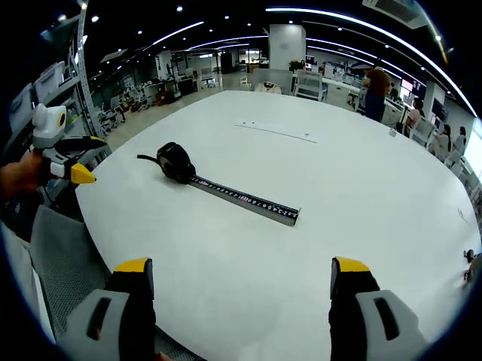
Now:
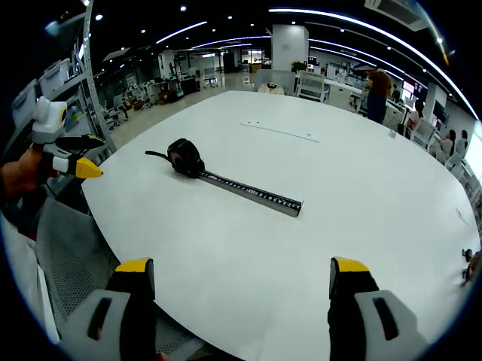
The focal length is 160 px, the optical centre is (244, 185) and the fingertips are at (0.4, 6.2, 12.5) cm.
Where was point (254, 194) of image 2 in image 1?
[247, 201]
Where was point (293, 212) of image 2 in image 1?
[289, 220]
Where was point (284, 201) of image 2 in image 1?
[279, 208]
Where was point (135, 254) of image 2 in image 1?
[133, 256]
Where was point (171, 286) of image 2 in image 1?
[167, 294]
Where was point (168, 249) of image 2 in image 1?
[162, 254]
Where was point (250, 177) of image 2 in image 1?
[243, 182]
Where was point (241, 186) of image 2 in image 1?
[233, 193]
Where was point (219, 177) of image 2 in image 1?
[210, 183]
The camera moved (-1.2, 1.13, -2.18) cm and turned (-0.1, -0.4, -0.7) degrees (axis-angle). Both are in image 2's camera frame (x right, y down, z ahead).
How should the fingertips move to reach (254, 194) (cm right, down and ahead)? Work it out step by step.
Same point in image 1: (247, 201)
Lens distortion: small
Corrected for the turn = (247, 201) rotated by (0.1, 0.4, 0.7) degrees = (248, 201)
Shift in y = 201 - 194 = 7 px, too small to triangulate
Depth ≈ 31.3 cm
Right of the camera = (x - centre x) * depth / focal length = (254 - 244) * 31.3 / 160 = 2.0 cm
Down from the camera = (y - centre y) * depth / focal length = (194 - 185) * 31.3 / 160 = 1.8 cm
Offset = (right, down, depth) - fingertips = (2.0, 1.8, 31.3) - (0.4, 6.2, 12.5) = (1.6, -4.4, 18.8) cm
Between the fingers? no
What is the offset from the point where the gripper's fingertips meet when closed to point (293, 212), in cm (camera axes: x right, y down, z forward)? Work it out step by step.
Same point in image 1: (289, 220)
Lens distortion: small
Corrected for the turn = (289, 220) rotated by (0.1, 0.4, 0.7) degrees = (290, 220)
Shift in y = 220 - 212 = 8 px, too small to triangulate
Depth ≈ 28.0 cm
Right of the camera ≈ 9.0 cm
Down from the camera ≈ 4.9 cm
Offset = (right, down, depth) - fingertips = (9.0, 4.9, 28.0) - (0.4, 6.2, 12.5) = (8.6, -1.3, 15.5) cm
Between the fingers? no
